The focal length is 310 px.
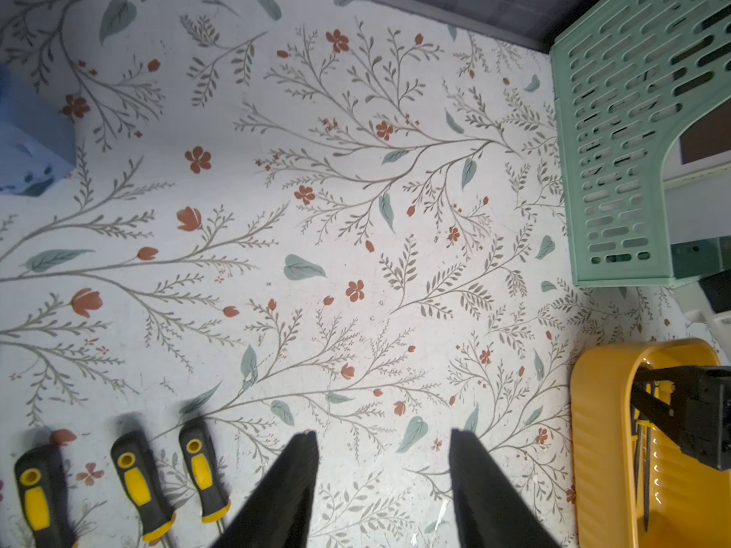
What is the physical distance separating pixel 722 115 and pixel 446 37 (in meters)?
0.22

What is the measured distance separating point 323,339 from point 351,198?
4.21 inches

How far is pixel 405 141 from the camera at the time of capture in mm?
269

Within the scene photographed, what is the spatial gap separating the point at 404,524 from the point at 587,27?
0.46 m

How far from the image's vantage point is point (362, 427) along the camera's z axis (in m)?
0.24

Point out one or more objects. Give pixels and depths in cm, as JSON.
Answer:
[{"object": "book organiser", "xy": [615, 142], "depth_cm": 27.8}, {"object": "storage box", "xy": [601, 450], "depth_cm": 27.6}]

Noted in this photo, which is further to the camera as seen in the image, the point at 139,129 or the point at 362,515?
the point at 362,515

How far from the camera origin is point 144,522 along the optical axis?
7.36 inches

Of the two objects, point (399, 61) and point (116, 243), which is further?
point (399, 61)

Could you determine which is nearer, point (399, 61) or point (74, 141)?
point (74, 141)

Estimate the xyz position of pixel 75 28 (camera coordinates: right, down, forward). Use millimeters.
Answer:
(-179, -143, 198)

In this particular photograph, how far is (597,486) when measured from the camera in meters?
0.28

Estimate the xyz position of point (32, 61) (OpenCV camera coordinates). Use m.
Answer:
(-0.197, -0.118, 0.191)

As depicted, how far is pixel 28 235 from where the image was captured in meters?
0.19

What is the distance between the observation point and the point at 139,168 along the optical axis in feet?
0.67

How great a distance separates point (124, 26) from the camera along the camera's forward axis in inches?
8.14

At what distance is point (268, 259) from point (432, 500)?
0.760 ft

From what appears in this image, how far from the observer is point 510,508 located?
0.06 meters
